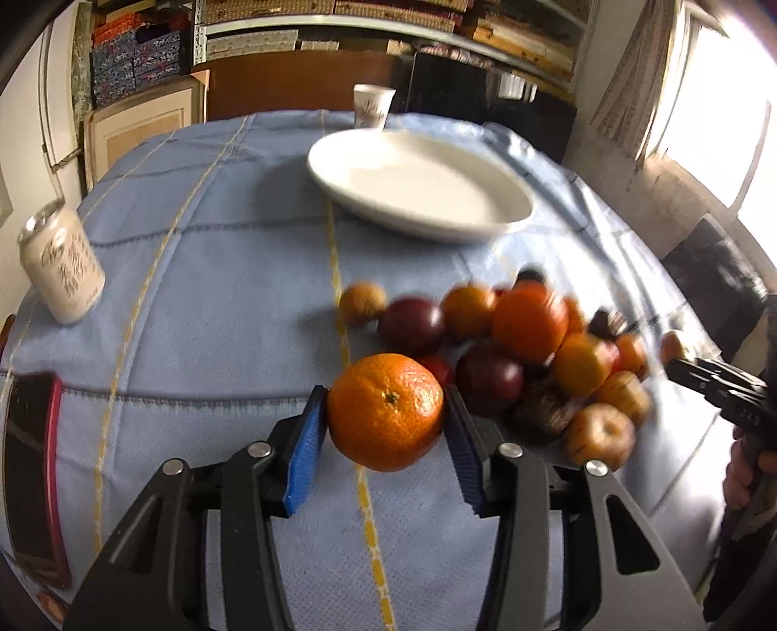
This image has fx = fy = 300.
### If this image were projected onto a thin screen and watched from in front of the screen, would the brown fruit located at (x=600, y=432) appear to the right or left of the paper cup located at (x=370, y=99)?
Right.

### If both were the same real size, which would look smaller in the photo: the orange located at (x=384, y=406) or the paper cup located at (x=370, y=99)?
The paper cup.

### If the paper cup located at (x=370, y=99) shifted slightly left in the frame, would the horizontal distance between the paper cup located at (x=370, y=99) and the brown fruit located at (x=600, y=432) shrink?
No.

